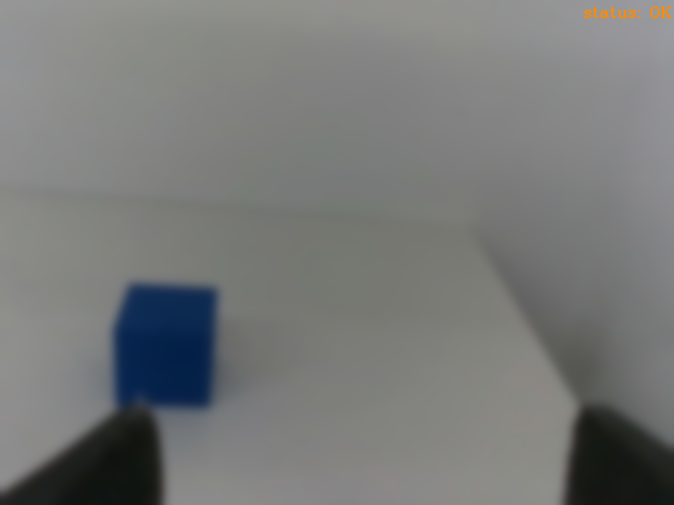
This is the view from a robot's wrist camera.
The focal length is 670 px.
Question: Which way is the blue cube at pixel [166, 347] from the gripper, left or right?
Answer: left

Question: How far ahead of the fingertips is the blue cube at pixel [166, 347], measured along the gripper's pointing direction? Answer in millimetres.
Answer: 226 mm

